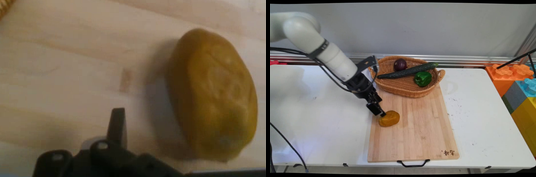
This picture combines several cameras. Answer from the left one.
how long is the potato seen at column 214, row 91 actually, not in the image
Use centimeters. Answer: 9.1 centimeters
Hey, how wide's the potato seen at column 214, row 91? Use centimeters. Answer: 5.6 centimeters
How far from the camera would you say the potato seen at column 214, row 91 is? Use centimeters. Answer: 21.6 centimeters
